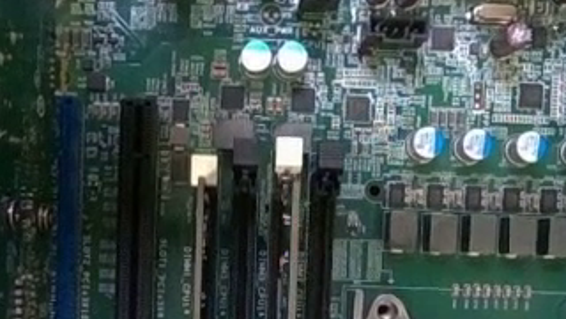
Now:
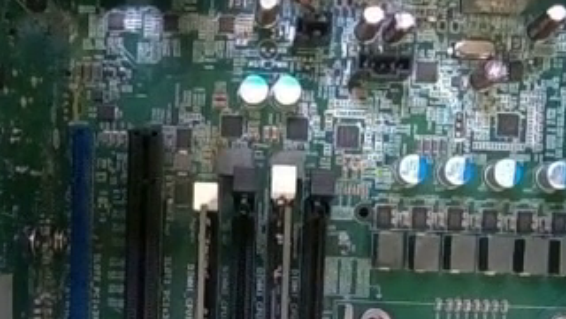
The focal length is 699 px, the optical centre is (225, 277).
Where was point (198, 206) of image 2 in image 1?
[196, 180]
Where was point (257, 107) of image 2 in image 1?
[260, 76]
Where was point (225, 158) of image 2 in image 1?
[225, 130]
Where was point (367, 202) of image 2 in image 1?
[378, 180]
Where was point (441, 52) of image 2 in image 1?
[458, 17]
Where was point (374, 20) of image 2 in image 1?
out of view
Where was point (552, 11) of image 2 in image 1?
out of view
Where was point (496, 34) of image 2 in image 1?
out of view
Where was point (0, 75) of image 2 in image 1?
out of view
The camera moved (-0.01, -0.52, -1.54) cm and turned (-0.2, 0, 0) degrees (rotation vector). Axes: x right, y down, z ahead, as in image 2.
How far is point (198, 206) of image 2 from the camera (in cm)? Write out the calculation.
Same point in image 1: (196, 180)
Lens distortion: small
Without the rotation = (196, 180) rotated by (0.2, 0, 0) degrees = (196, 178)
Shift in y = 178 − 206 = -28 px
Pixels from centre = 178 − 277 = -99 px
Depth = (focal length × move down − pixels from centre × move ahead) / shift = (699 × (-0.52) − (-99) × (-1.54)) / (-28) = (-363.48 − 152.46) / (-28) = -515.94 / (-28) = 18.4 cm
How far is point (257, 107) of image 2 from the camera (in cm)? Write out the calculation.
Same point in image 1: (260, 76)
Lens distortion: small
Without the rotation = (260, 76) rotated by (0.2, 0, 0) degrees = (260, 73)
Shift in y = 73 − 107 = -34 px
Pixels from centre = 73 − 277 = -204 px
Depth = (focal length × move down − pixels from centre × move ahead) / shift = (699 × (-0.52) − (-204) × (-1.54)) / (-34) = (-363.48 − 314.16) / (-34) = -677.64 / (-34) = 19.9 cm
